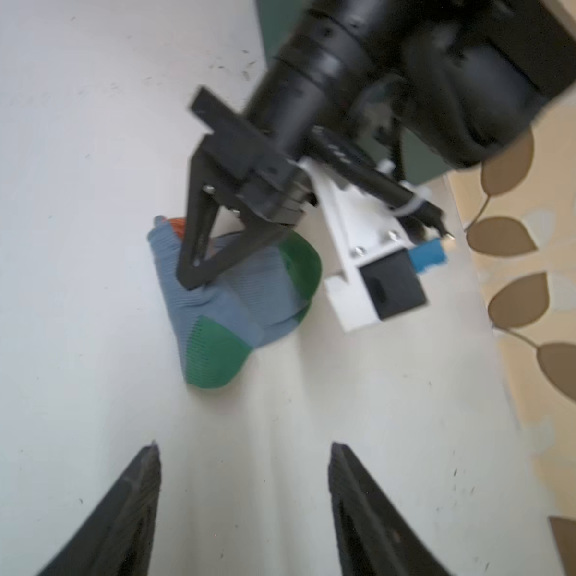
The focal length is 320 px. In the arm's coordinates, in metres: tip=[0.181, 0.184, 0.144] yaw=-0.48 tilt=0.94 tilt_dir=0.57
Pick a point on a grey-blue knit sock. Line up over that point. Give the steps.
Grey-blue knit sock: at (220, 318)
Going straight down, the gripper lands at: (117, 424)
Offset right in the picture: about 0.048 m
Offset up in the picture: about 0.060 m
Picture right, in the arm's axes = (cos(yaw), sin(yaw)) = (cos(-0.48), sin(-0.48)) = (0.887, -0.462)
Picture up, in the arm's axes = (-sin(yaw), cos(yaw)) = (0.462, 0.887)
Move = offset right * picture right + offset up * picture up = 0.048 * (0.887, -0.462) + 0.060 * (0.462, 0.887) = (0.070, 0.031) m
Target = tip + move = (0.181, 0.184) + (0.070, 0.031) = (0.251, 0.215) m
Length of the move = sqrt(0.070^2 + 0.031^2) = 0.077 m
Lined up before the move (within 0.02 m)? 0.077 >= 0.02, so no
